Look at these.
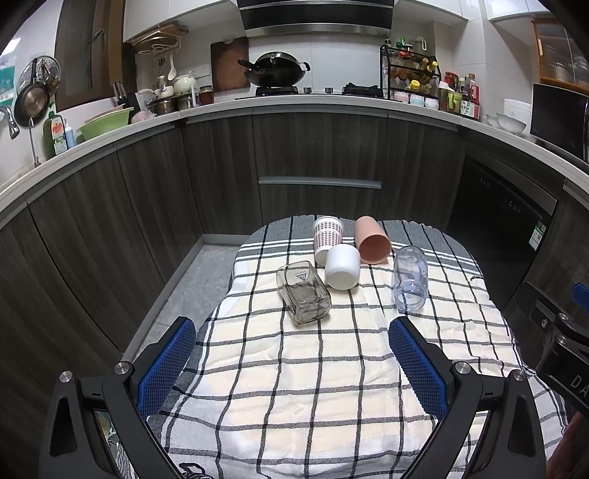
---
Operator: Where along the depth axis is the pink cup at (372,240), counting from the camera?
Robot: 48.3 cm
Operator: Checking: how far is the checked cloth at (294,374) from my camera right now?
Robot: 28.7 cm
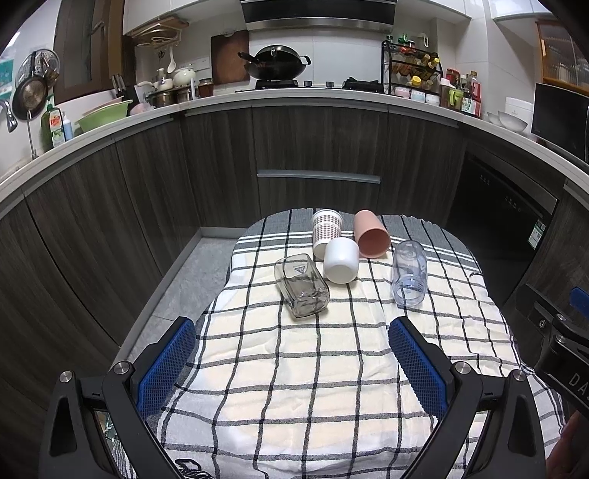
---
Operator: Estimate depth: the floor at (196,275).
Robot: 112.5 cm
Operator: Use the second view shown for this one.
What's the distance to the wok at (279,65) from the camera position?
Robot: 92.8 cm
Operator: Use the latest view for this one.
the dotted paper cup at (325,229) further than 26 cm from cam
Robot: yes
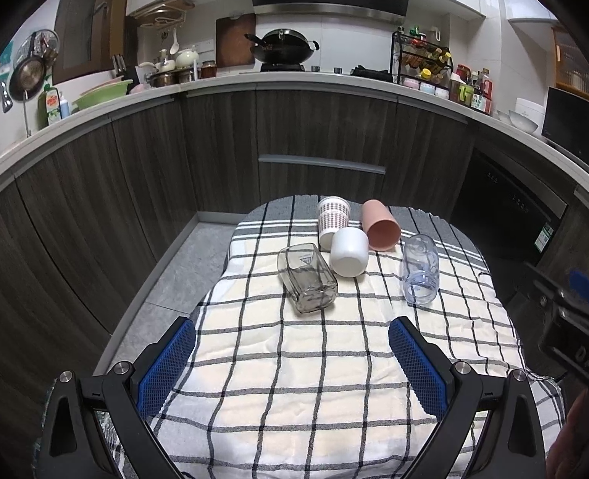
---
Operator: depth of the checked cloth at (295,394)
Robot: 23.6 cm
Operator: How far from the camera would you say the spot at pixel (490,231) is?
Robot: 67.5 cm
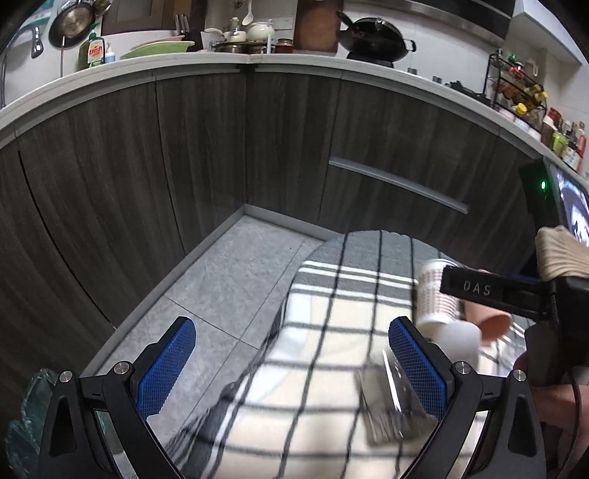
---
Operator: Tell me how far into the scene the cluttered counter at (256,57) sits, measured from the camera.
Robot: 69.7 cm
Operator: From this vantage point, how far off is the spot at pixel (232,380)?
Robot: 61.1 cm
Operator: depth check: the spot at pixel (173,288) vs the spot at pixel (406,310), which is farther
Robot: the spot at pixel (173,288)
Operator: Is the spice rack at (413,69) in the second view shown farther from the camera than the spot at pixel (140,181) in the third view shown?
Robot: yes
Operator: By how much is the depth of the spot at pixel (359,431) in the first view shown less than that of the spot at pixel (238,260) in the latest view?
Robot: 79.1 cm
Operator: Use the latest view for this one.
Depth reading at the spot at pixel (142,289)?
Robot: 66.6 cm
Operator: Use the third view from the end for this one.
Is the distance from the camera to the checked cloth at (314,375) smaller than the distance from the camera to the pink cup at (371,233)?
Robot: yes
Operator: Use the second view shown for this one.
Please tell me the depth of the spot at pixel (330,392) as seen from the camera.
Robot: 25.7 cm
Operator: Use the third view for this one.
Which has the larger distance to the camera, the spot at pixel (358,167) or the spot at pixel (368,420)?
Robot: the spot at pixel (358,167)
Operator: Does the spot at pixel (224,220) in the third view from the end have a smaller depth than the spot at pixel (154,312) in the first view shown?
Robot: no
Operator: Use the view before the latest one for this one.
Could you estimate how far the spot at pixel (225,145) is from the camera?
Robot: 102.1 cm
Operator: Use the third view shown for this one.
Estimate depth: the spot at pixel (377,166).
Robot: 98.5 cm
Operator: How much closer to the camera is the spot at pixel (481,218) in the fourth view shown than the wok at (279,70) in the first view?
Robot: 22.5 cm
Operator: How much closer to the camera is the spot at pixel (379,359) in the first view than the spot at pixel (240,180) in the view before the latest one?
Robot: 83.1 cm
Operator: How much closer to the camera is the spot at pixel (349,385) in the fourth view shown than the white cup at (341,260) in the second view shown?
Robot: 18.2 cm
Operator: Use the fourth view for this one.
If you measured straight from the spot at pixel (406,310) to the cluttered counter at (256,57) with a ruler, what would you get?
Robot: 94.7 cm
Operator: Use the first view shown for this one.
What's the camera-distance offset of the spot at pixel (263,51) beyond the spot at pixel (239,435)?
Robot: 95.1 cm
